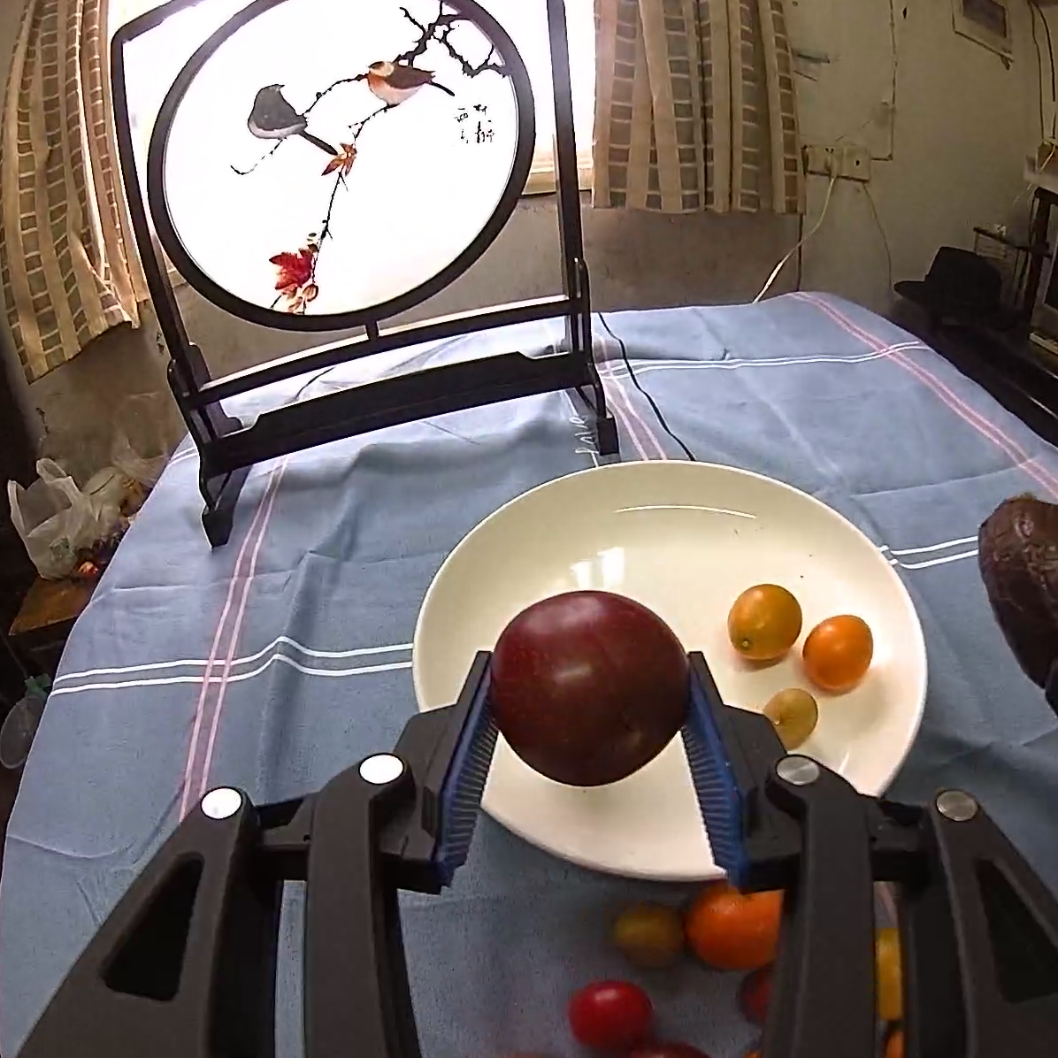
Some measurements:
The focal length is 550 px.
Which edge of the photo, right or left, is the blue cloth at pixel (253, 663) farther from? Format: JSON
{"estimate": "right"}
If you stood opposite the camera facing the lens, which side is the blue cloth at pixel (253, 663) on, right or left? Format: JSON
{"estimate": "right"}
